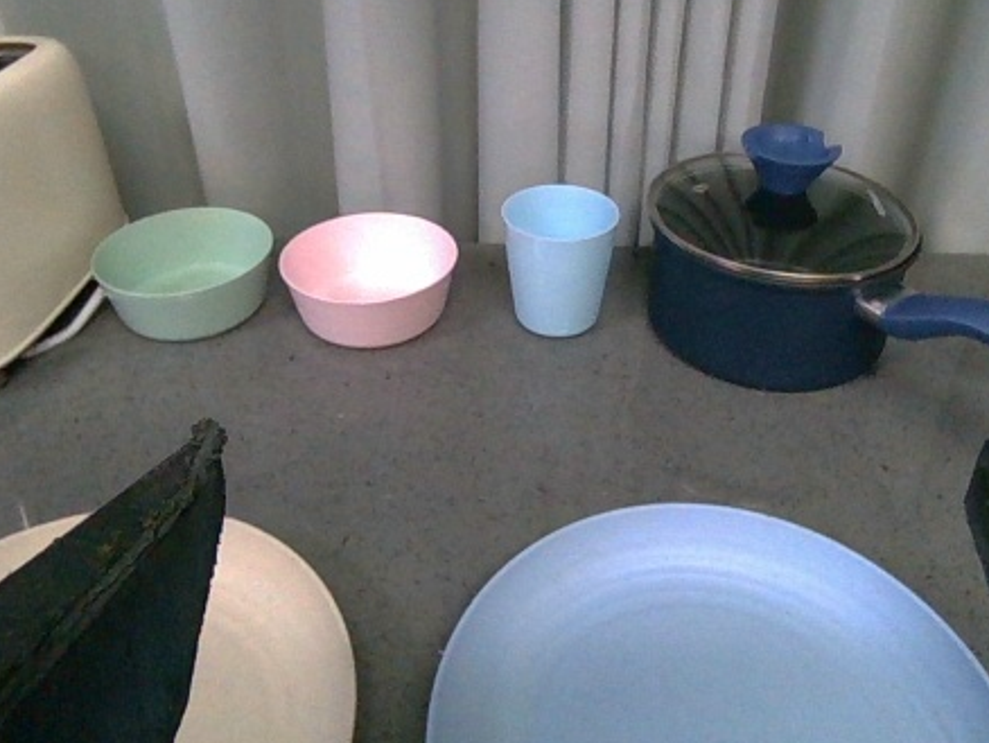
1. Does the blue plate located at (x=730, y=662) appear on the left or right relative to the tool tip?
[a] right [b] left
[a]
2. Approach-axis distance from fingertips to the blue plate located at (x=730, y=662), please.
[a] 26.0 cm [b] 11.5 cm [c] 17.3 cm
[c]
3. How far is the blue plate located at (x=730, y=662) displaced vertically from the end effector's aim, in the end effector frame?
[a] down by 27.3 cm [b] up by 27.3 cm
[a]
